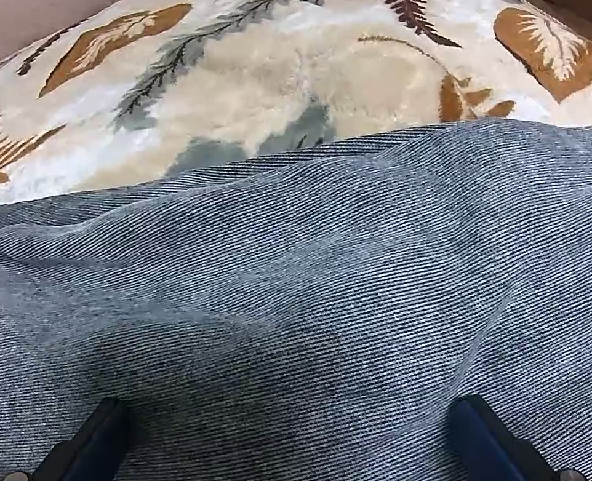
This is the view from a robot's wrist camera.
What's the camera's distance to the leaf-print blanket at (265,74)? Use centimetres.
19.2
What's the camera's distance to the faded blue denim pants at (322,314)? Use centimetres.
10.2
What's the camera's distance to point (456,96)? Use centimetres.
15.2
